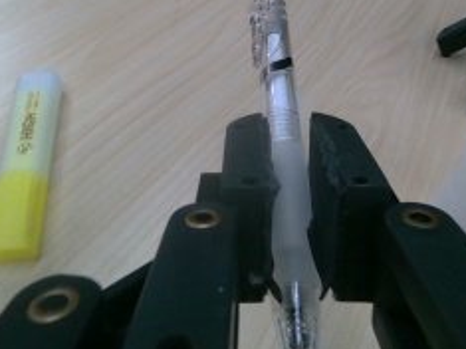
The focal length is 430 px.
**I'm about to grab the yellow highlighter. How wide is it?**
About 23 mm across.

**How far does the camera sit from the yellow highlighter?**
About 187 mm.

